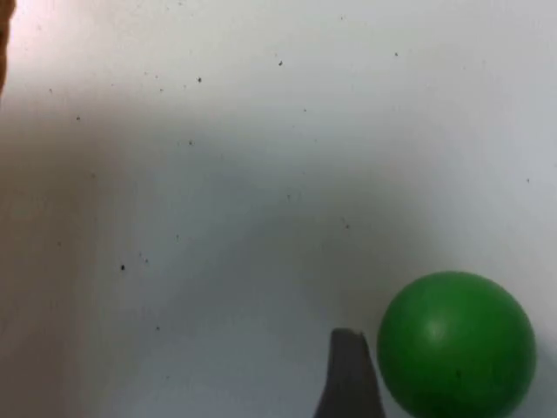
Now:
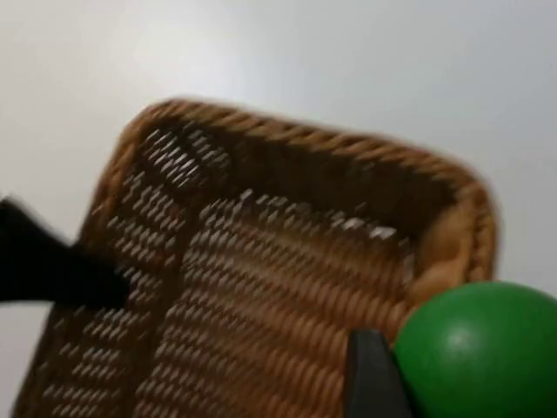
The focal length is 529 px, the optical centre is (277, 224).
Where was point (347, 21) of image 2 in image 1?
out of view
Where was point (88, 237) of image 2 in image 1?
out of view
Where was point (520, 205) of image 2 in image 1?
out of view
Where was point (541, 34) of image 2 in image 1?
out of view
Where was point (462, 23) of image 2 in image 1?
out of view
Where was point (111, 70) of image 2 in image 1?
out of view
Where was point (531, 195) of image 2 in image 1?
out of view
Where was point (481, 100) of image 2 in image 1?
out of view
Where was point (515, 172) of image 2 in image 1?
out of view
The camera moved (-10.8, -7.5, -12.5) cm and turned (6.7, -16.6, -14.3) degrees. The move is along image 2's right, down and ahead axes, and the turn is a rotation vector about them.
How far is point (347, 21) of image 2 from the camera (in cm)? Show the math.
In image 1: out of view, so can't triangulate
Estimated depth ≈ 43.2 cm
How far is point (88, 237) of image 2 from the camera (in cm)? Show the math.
In image 1: out of view, so can't triangulate
Estimated depth ≈ 26.4 cm
